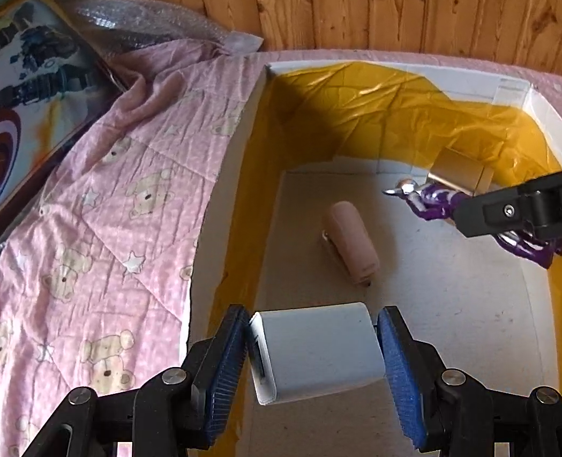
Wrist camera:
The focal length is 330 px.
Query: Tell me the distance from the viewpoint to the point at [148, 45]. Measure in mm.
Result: 466 mm.
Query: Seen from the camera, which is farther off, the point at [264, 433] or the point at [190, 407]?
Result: The point at [264, 433].
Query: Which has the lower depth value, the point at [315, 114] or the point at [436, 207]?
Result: The point at [436, 207].
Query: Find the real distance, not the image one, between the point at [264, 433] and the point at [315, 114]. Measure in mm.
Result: 245 mm.
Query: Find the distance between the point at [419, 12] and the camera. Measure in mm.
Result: 415 mm.
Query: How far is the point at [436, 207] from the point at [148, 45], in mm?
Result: 525 mm.
